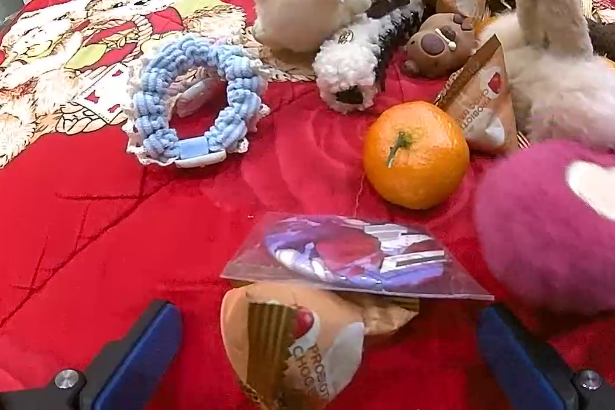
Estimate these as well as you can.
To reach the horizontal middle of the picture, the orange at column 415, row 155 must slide left.
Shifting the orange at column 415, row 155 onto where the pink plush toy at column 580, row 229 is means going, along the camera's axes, 1 inch to the right, 1 inch down and 2 inches back.
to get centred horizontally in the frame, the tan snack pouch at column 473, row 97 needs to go left.
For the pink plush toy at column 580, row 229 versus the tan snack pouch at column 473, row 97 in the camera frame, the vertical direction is down.
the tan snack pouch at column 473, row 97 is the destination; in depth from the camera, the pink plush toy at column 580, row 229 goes farther
